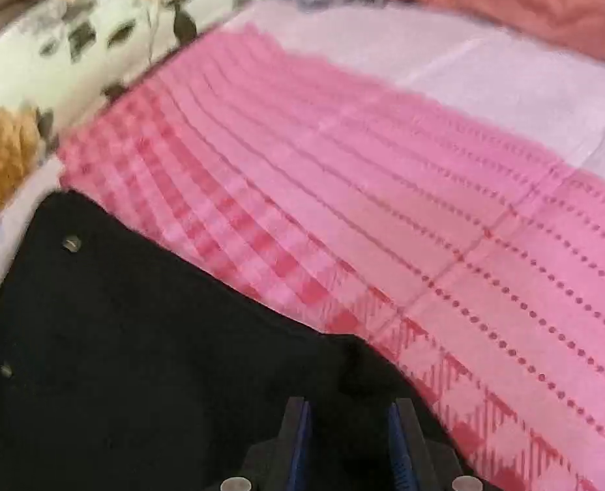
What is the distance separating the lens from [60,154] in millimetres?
473

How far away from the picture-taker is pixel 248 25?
46.5 centimetres

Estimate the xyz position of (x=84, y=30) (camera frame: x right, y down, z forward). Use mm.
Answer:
(-354, -356, 512)

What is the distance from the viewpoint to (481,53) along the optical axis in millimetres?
278

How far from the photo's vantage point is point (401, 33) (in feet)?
1.11

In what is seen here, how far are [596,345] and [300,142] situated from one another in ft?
0.71

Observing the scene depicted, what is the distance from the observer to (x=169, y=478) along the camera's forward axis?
13.3cm

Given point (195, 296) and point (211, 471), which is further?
point (195, 296)

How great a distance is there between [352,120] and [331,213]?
8.8 centimetres

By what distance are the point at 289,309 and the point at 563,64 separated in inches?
10.79

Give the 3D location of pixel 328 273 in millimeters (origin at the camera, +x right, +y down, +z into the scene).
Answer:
(13, 13, 191)

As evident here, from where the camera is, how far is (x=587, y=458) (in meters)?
0.10

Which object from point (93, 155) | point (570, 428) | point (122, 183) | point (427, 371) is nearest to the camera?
point (570, 428)

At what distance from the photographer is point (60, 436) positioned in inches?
6.49

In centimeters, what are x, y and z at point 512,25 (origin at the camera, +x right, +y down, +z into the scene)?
(17.7, -20.7, 28.7)

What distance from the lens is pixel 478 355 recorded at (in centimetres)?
14.1

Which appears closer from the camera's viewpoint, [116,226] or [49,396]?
[49,396]

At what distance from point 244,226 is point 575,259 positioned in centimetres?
17.7

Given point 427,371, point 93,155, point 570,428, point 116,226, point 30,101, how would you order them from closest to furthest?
point 570,428 < point 427,371 < point 116,226 < point 93,155 < point 30,101

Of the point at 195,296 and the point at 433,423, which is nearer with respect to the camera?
the point at 433,423

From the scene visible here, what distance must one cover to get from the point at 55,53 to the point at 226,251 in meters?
0.56

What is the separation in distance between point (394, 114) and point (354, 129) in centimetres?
2.9

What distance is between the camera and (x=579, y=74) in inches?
9.03
